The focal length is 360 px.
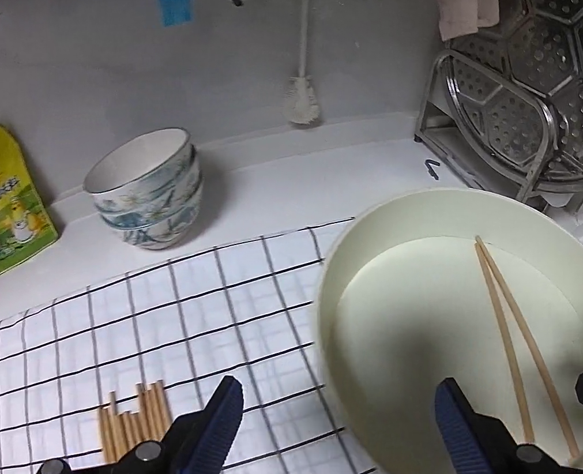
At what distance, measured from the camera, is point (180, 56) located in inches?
13.97

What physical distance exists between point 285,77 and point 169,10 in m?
0.185

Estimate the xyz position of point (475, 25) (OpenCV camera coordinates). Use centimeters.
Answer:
(18.7, -24.5, 30.0)

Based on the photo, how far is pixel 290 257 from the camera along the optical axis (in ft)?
1.120

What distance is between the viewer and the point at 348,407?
22.8 centimetres

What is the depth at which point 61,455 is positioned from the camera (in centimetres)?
21.8

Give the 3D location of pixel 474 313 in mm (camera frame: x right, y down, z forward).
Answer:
(162, 65, 277)

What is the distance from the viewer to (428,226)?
328 millimetres

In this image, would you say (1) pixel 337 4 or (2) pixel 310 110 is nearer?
(1) pixel 337 4

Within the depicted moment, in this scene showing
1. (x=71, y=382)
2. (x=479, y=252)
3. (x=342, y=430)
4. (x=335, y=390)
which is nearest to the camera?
(x=335, y=390)

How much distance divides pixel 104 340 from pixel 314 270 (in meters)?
0.218

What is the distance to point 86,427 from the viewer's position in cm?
23.8

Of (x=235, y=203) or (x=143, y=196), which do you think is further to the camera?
(x=235, y=203)

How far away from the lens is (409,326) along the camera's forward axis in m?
0.273

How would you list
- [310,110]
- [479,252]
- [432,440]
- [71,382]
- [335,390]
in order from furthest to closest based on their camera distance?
[310,110] > [479,252] > [71,382] > [432,440] > [335,390]

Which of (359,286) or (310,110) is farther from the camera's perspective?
(310,110)

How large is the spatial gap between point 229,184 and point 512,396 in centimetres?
39.5

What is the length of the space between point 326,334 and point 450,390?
0.149 m

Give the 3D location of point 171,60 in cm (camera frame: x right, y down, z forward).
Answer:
(-14.1, -20.5, 35.4)

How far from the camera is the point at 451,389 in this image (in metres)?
0.093

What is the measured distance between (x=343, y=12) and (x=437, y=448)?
1.515 feet

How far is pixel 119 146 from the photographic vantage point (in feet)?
1.190

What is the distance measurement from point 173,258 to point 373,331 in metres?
0.201
